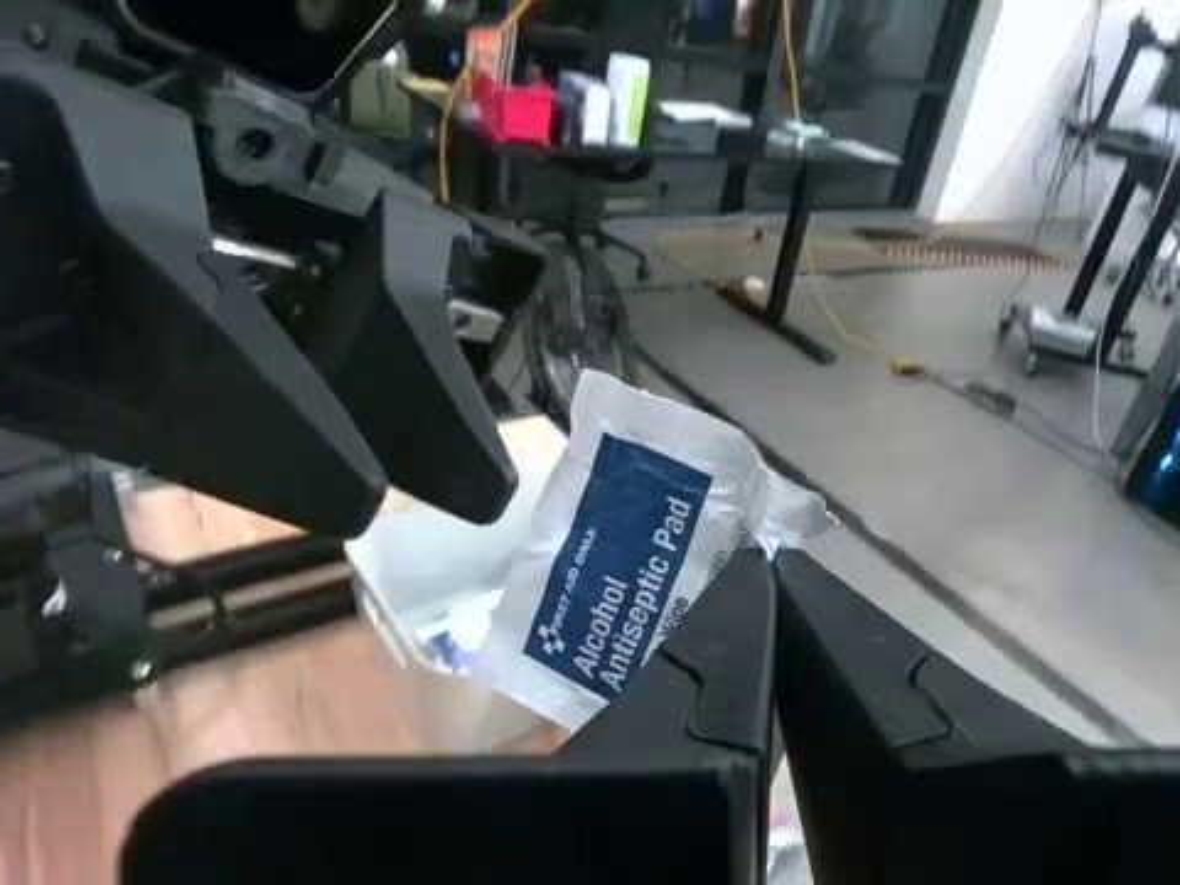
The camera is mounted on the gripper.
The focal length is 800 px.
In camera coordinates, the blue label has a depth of 5 inches.
